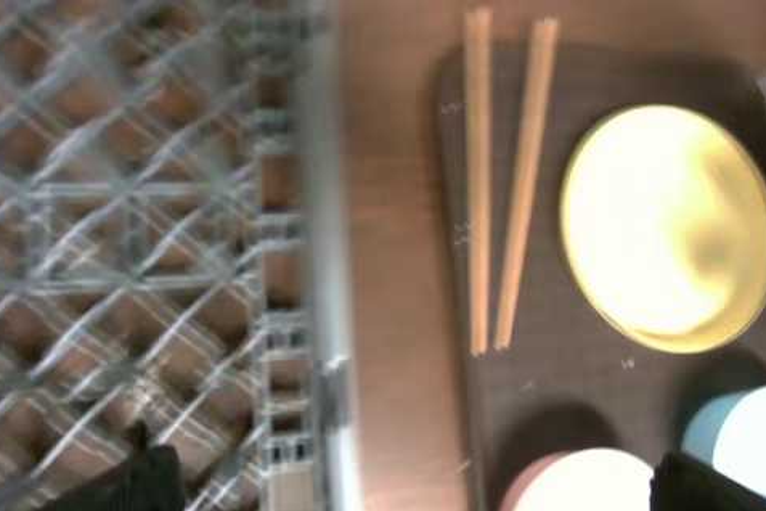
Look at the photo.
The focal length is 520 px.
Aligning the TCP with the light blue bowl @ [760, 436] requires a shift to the right.
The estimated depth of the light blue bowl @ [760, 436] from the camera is 370 mm.
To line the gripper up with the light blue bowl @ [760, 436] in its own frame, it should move 244 mm to the right and 185 mm down.
